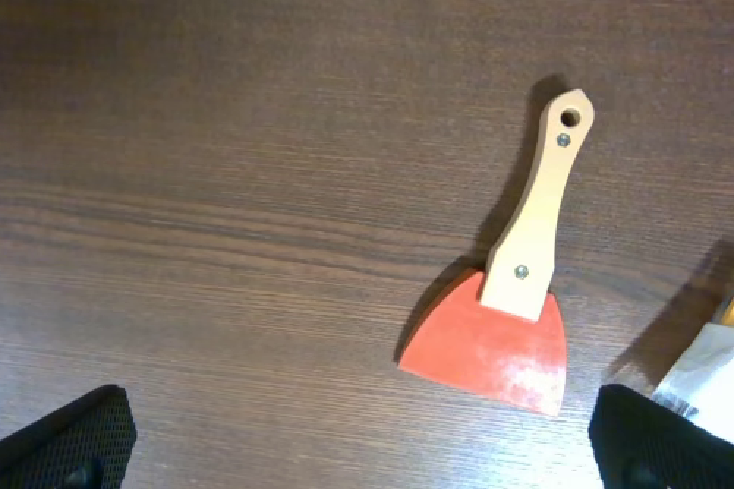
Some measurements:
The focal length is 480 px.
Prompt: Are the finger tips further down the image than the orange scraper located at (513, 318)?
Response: Yes.

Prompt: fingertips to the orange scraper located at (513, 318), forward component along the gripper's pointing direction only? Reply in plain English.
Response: Moving straight along its axis, the tool tip reaches the level of the orange scraper located at (513, 318) after 15.5 cm.

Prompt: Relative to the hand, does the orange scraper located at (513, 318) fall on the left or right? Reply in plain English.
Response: In the photo, the orange scraper located at (513, 318) is found to the right of the gripper.

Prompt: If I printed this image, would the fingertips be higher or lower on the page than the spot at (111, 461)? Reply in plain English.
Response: In the image, the fingertips appear higher than the spot at (111, 461).

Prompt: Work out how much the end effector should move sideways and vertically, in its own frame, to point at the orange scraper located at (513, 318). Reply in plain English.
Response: In gripper coordinates, pointing the fingers straight at the orange scraper located at (513, 318) calls for a shift of 8.9 cm to the right and 8.4 cm down.

